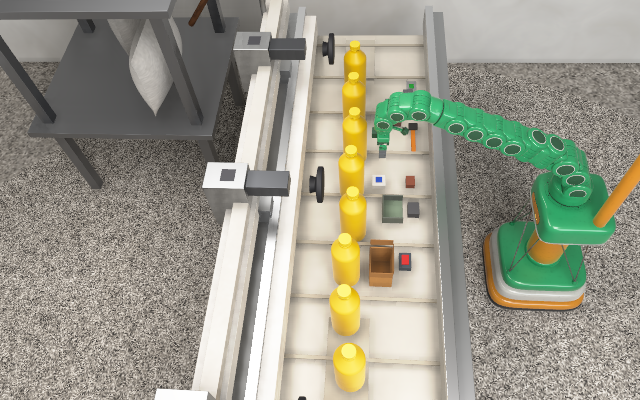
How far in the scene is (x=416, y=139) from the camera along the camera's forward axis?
257.2cm

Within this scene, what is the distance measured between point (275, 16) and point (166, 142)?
1.46 meters

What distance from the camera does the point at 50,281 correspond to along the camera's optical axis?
3.20 m

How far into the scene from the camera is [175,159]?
11.977 feet

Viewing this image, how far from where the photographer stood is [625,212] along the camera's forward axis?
10.566 ft

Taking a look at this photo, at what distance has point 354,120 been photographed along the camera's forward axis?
2.29 m

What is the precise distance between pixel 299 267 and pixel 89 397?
1.47 metres

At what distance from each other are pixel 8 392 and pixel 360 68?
8.216ft

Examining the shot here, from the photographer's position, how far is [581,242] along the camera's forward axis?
2.29m

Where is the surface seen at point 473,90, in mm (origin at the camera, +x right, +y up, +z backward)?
(1096, 782, -3826)

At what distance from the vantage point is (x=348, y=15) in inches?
145.49

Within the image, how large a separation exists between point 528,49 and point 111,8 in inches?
112.79

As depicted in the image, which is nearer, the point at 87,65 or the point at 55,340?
the point at 55,340

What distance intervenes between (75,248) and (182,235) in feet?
2.19

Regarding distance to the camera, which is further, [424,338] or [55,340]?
[55,340]

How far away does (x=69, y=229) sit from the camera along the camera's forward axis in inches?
133.69

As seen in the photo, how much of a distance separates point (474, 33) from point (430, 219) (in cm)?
198.6

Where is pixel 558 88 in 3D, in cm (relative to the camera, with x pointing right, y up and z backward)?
(168.5, 78.8, -378.8)

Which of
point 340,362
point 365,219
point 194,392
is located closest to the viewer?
point 194,392

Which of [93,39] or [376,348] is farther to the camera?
[93,39]

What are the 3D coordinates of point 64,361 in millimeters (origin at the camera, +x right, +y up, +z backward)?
(-1398, -883, -2933)

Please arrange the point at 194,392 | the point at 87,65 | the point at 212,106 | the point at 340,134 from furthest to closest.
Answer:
the point at 87,65, the point at 212,106, the point at 340,134, the point at 194,392

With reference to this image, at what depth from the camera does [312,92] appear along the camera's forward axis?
2.78 m
